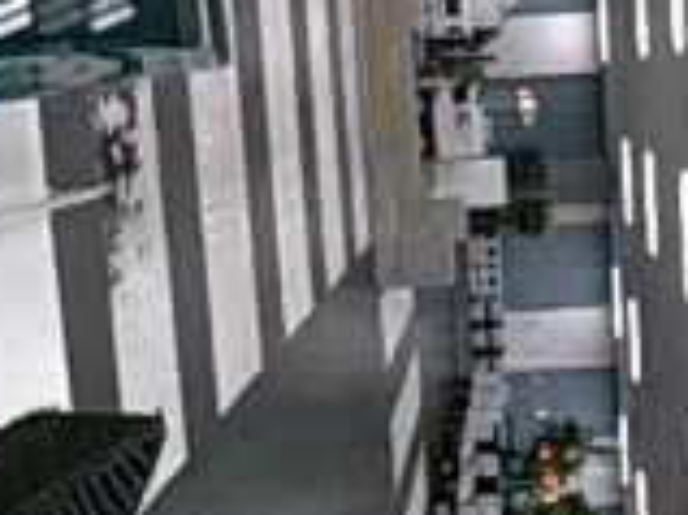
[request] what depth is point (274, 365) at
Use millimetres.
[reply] Close to 4067 mm.
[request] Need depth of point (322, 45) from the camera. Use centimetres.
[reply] The camera is 527.3 cm from point (322, 45).
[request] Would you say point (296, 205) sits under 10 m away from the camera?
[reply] Yes
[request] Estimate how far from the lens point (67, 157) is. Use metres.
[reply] About 2.341 m from the camera.
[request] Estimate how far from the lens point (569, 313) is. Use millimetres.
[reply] Approximately 13776 mm.
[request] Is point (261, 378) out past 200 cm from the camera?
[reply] Yes
